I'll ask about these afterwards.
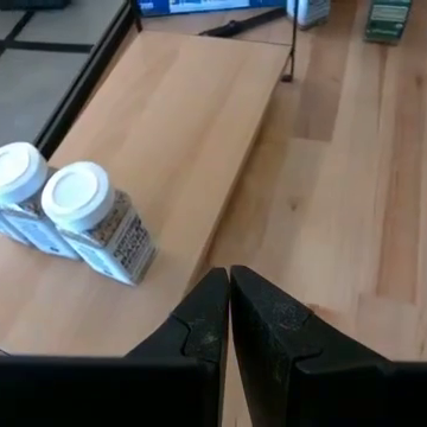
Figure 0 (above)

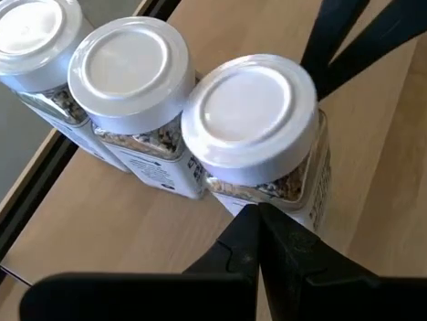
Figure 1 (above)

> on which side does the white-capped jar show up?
left
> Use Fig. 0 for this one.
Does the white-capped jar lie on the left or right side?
left
